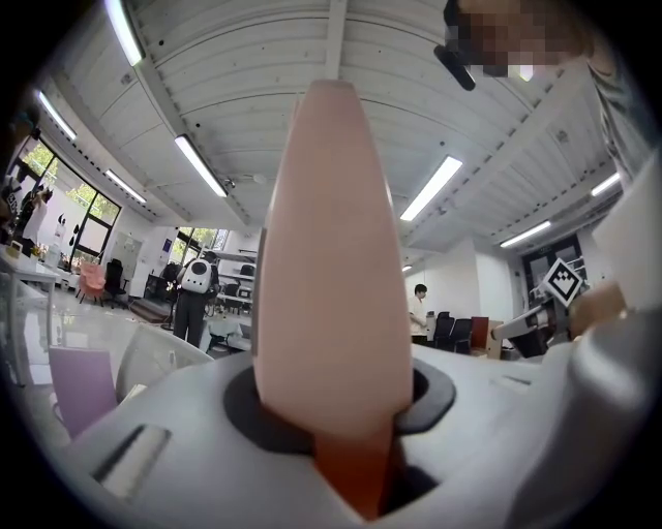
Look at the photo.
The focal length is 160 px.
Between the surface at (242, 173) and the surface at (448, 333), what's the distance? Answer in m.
I get 4.91 m.
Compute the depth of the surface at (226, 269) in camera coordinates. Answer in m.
6.92 m or so.
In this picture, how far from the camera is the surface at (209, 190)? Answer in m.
Roughly 2.40 m.
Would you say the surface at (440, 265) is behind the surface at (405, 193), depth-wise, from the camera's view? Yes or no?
yes
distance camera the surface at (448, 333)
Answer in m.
Approximately 2.70 m.
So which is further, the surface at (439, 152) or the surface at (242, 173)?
Looks like the surface at (242, 173).
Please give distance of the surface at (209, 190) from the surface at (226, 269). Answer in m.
roughly 5.70 m
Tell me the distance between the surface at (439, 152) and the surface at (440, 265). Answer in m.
Just about 3.13 m.
